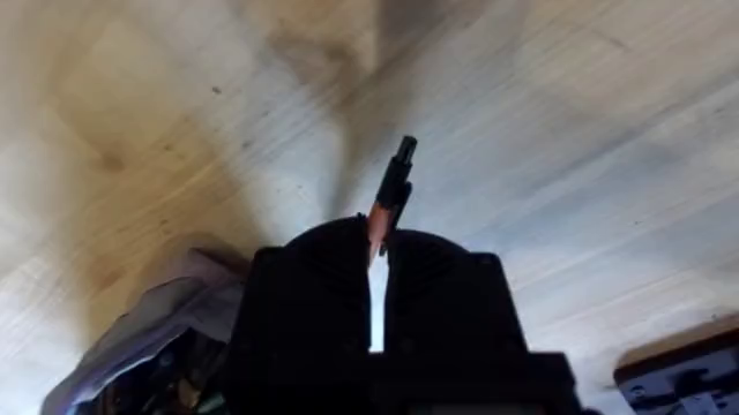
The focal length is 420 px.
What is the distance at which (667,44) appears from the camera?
17.6cm

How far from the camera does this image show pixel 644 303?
25.0 centimetres

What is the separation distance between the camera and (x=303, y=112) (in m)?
0.201

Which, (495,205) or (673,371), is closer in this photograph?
(495,205)

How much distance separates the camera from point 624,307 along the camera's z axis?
0.253 metres

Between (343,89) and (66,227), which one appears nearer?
(343,89)

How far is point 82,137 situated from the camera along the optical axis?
216 millimetres

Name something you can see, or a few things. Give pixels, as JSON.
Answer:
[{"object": "bag", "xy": [151, 334]}, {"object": "pen", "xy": [393, 197]}]

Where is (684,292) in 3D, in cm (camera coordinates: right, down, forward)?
(17.9, 5.2, 24.3)

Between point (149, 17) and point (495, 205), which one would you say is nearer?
point (149, 17)

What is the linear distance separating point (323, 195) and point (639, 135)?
156 mm

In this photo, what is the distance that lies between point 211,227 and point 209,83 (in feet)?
0.282

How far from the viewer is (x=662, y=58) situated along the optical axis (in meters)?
0.179

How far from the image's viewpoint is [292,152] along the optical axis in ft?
0.699

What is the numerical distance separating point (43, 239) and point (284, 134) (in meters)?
0.176

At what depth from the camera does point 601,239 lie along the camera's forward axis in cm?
22.9

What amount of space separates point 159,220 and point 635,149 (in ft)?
0.833

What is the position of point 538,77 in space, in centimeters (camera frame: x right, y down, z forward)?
(7.2, -5.5, 18.6)
